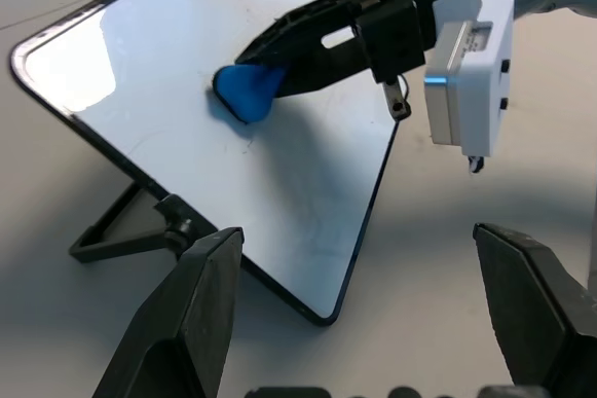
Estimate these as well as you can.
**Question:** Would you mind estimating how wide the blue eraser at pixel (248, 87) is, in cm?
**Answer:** 1.9 cm, roughly.

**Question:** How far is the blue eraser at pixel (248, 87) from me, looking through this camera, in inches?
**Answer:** That's 4.9 in.

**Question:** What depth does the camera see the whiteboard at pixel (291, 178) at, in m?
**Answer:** Looks like 0.140 m.

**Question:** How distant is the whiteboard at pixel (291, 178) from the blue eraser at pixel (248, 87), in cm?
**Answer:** The distance is about 3.3 cm.

